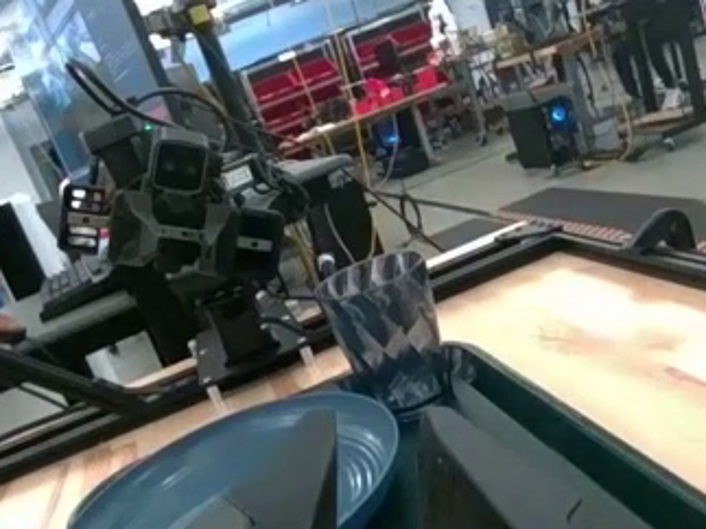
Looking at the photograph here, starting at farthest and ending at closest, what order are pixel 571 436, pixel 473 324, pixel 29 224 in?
1. pixel 29 224
2. pixel 473 324
3. pixel 571 436

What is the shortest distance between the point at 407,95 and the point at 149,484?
15.005ft

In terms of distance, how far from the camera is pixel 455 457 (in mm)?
89

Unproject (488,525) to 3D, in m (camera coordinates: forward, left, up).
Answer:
(0.078, -0.015, -0.029)

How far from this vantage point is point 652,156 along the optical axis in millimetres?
4468

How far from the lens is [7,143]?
14.260 ft

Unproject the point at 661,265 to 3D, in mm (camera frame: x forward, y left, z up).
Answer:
(650, -276, -2)

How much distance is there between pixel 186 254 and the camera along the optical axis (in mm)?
597

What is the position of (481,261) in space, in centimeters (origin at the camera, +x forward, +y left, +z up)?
(85.0, -15.2, 0.2)

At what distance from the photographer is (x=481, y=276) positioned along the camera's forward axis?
0.82 meters

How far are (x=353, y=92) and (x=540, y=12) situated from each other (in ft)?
4.67

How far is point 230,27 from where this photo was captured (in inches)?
186.49

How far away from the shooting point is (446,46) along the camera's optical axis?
16.110 ft

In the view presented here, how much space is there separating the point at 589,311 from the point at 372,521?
0.30 m

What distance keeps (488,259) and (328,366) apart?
24.2 centimetres

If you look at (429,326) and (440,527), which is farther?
(429,326)

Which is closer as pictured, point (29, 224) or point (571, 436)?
point (571, 436)

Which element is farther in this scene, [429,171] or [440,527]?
[429,171]

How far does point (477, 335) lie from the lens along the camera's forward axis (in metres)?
0.67

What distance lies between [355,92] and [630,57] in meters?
1.77

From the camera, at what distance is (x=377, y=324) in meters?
0.52

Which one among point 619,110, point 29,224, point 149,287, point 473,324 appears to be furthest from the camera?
point 619,110

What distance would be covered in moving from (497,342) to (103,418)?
45.0 cm
